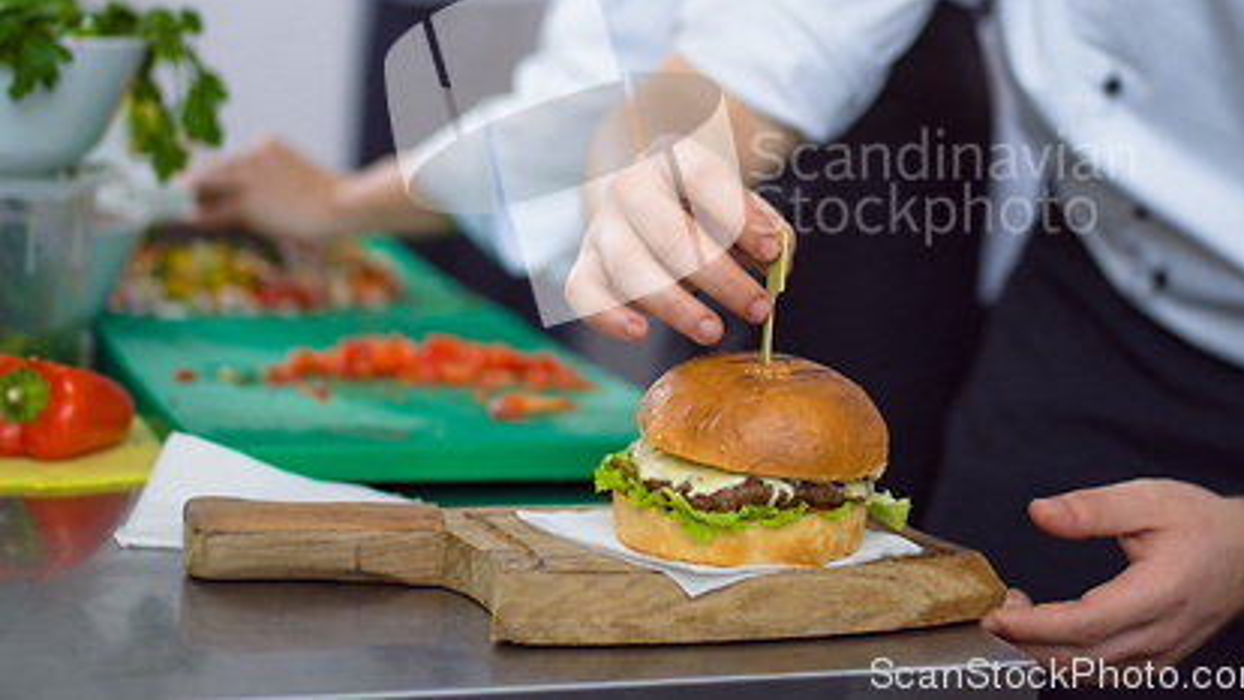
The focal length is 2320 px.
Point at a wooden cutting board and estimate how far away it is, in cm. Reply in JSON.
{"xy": [575, 578], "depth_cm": 94.5}
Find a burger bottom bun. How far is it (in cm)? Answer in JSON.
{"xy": [740, 542], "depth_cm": 99.7}
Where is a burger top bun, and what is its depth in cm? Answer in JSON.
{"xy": [764, 419], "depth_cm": 101.6}
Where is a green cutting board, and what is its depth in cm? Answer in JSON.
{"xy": [362, 410], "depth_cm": 130.3}
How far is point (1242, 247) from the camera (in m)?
1.320
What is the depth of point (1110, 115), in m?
1.356
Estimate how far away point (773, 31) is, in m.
1.339
